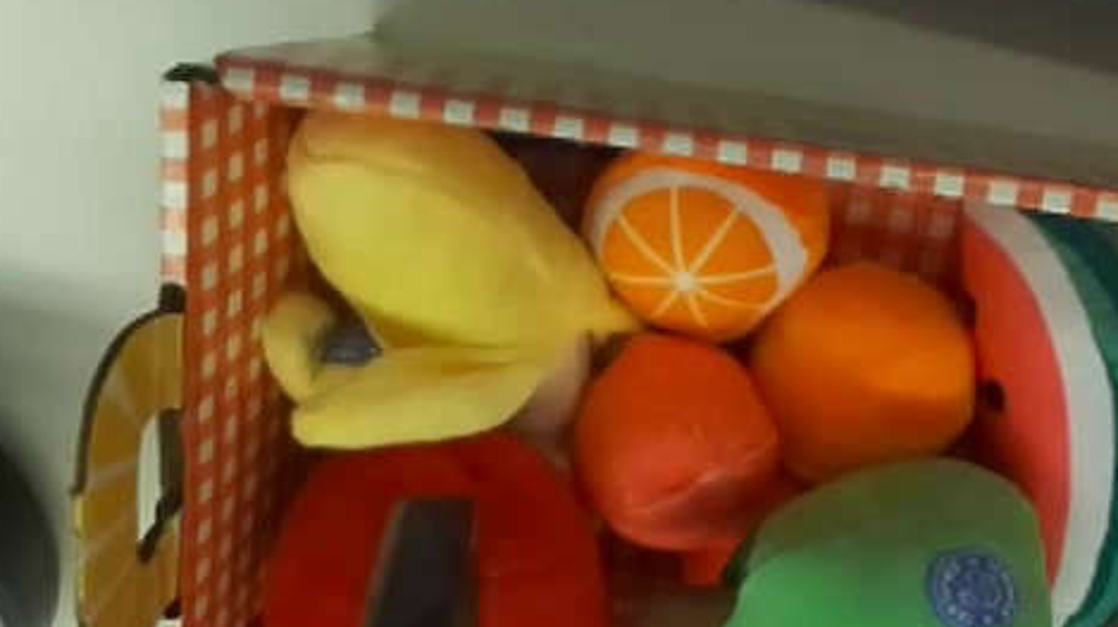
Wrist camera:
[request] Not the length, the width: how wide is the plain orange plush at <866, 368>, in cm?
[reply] 5.1 cm
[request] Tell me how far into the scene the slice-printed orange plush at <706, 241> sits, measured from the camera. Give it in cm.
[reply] 40.0 cm
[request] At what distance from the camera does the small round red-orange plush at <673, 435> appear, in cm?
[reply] 40.1 cm
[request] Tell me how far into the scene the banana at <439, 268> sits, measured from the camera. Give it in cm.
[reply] 37.9 cm
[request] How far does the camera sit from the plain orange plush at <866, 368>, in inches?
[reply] 16.2 in
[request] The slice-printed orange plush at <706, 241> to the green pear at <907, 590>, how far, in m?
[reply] 0.090 m
